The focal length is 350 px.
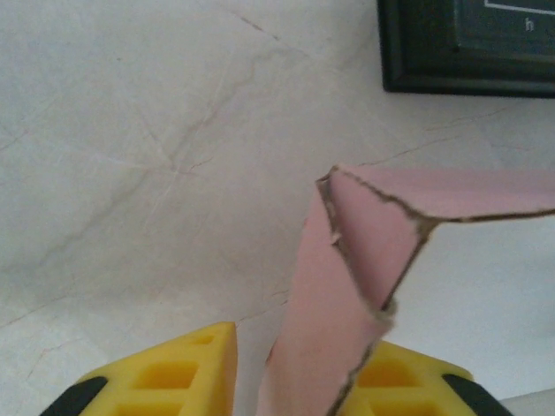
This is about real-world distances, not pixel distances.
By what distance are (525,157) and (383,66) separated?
9.5cm

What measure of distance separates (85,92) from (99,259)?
61 mm

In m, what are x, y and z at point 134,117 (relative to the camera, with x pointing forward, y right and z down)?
(0.129, -0.054, -0.034)

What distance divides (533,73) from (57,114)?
206 millimetres

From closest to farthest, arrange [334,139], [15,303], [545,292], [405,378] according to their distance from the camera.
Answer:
[405,378] → [15,303] → [334,139] → [545,292]

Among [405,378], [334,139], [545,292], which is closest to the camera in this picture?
[405,378]

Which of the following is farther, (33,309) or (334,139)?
(334,139)

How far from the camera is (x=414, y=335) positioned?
0.523 ft

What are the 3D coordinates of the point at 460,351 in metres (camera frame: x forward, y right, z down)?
(0.166, 0.088, 0.069)

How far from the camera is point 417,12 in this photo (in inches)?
5.51

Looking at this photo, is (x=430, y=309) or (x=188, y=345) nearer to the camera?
(x=188, y=345)

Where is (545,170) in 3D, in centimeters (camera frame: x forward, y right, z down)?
(18.8, 14.5, -2.0)

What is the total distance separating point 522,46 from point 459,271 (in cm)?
9.7

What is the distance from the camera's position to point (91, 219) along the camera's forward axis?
12.3 cm

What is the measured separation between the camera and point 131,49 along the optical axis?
129 millimetres

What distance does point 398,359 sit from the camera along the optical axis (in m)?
0.070

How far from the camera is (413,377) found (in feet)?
0.211

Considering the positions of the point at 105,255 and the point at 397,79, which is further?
the point at 397,79

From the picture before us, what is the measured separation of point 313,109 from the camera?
15.0 cm

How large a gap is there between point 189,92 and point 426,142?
0.364 ft

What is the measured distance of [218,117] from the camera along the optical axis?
5.43 inches

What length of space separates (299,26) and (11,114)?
0.380 feet

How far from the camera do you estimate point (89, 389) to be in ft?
0.193
